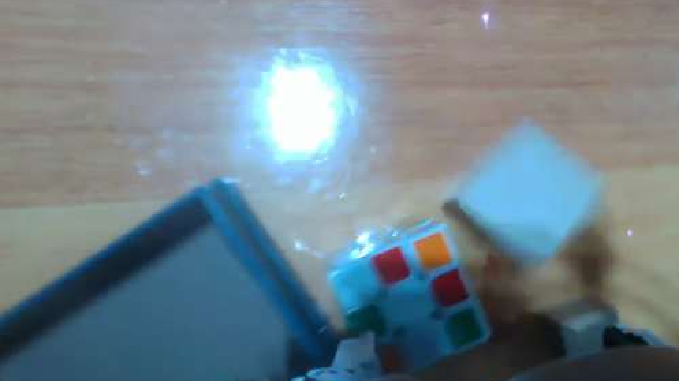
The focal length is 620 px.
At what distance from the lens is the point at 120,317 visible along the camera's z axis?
1.017 ft

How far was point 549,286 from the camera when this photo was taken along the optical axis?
32.0 cm

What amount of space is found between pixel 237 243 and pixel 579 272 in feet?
0.588

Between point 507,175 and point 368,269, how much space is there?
73 millimetres

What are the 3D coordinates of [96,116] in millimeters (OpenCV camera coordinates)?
(-118, -36, 311)

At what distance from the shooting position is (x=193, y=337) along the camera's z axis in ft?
1.022

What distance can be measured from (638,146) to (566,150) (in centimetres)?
3.9

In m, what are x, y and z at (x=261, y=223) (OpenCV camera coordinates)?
(-0.039, 0.017, 0.315)

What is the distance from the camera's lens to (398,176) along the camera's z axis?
31.6 centimetres

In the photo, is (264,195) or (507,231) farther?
(264,195)

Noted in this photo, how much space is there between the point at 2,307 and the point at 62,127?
0.304ft

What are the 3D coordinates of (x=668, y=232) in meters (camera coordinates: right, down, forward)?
(0.176, 0.023, 0.321)

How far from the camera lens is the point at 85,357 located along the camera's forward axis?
0.310 meters

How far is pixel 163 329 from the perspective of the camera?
31.1 cm

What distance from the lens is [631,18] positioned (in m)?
0.318

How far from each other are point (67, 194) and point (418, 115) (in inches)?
6.98

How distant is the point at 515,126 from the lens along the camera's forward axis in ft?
1.041

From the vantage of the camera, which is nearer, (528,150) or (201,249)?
(528,150)

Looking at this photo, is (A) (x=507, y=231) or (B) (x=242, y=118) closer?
(A) (x=507, y=231)

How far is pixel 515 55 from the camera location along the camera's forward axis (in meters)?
0.316

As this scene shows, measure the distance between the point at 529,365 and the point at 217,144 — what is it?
0.198 m
